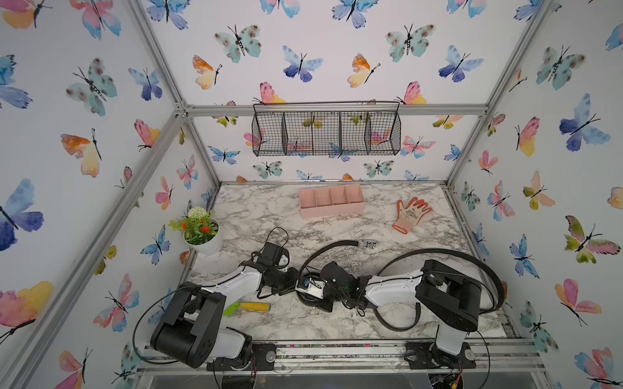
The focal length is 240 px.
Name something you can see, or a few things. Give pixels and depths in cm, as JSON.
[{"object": "white flower pot with plant", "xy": [200, 227], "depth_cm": 87.1}, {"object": "aluminium front rail", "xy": [288, 352], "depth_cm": 76.5}, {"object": "pink divided storage box", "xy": [335, 199], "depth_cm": 116.5}, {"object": "red and white work glove", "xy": [408, 216], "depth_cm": 108.9}]
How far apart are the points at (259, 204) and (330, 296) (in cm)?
58.5
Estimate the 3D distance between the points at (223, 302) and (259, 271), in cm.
17.8
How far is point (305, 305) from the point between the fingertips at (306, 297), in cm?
2.7
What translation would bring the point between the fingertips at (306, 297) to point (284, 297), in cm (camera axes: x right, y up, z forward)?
-7.8, -0.6, 1.9
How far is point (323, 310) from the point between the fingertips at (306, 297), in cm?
10.0
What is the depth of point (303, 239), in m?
1.030
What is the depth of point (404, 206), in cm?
111.8
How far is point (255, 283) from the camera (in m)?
0.635
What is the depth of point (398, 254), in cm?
98.5
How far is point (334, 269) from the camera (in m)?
0.694
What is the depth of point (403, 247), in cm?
100.4
